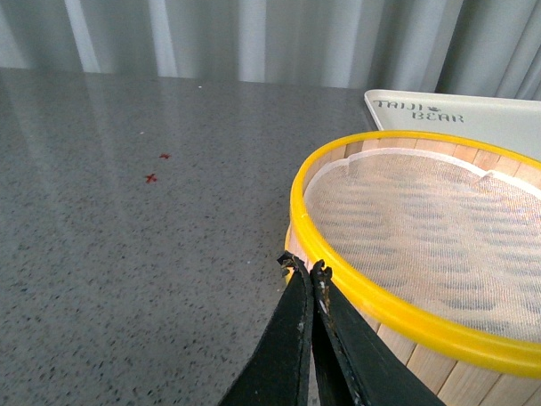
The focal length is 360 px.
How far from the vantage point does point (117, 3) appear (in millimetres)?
575

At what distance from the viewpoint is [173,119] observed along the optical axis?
49.1 centimetres

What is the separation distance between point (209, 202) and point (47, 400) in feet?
0.62

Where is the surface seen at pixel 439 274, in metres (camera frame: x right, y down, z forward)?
(0.106, 0.045, 0.221)

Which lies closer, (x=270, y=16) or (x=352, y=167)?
(x=352, y=167)

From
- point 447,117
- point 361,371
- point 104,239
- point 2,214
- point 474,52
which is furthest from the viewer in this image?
point 474,52

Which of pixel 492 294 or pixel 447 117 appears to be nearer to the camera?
pixel 492 294

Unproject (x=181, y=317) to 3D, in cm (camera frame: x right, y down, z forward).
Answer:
(-5.5, 7.1, 22.1)

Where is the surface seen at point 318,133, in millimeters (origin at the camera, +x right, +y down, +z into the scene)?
(63, -93, 473)

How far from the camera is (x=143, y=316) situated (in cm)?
22.0

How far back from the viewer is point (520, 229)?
0.872 ft

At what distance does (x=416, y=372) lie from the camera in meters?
0.17

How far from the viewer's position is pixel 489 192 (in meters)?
0.30

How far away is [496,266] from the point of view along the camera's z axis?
9.05 inches

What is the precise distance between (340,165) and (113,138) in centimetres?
28.8

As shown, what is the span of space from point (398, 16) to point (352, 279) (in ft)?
1.80

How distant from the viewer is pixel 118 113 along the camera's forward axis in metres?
0.50

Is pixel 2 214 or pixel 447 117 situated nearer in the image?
pixel 2 214

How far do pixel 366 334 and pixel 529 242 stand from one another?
246 mm

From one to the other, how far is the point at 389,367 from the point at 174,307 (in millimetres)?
187

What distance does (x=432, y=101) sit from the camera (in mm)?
613

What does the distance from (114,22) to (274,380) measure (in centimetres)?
67.8

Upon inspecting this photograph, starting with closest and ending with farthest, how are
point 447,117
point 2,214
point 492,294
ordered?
point 492,294 < point 2,214 < point 447,117
